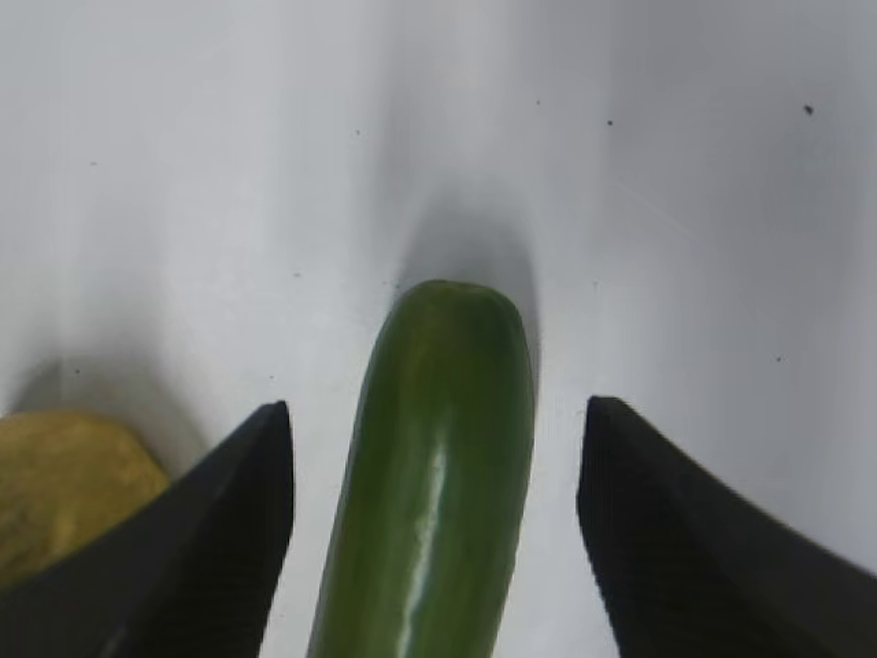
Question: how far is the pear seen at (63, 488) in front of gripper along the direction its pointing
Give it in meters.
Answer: approximately 0.029 meters

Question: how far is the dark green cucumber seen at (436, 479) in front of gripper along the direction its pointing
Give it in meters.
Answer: approximately 0.022 meters

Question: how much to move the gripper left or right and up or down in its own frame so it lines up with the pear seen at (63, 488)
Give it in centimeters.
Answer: left: 8.6 centimeters, then down: 3.2 centimeters

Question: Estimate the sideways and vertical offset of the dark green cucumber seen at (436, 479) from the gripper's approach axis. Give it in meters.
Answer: right: 0.001 meters, then down: 0.025 meters

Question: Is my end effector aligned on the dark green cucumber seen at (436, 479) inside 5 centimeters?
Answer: yep

